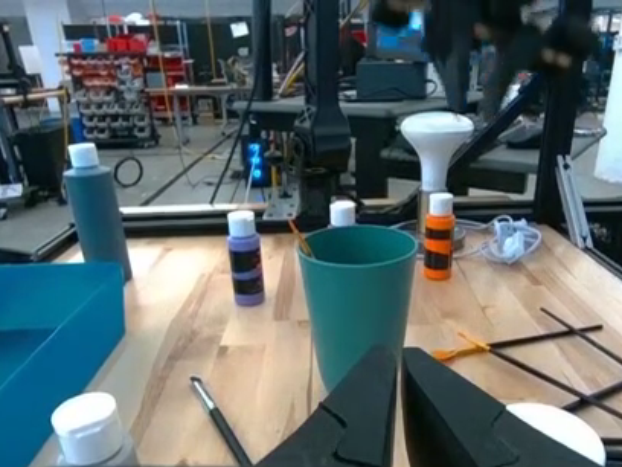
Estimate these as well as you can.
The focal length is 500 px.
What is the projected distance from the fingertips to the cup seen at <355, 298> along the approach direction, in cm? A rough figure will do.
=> 20cm
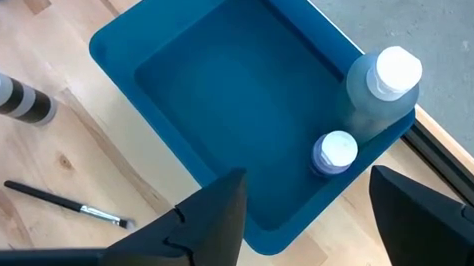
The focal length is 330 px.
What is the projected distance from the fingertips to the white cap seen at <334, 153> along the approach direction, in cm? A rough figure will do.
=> 12cm
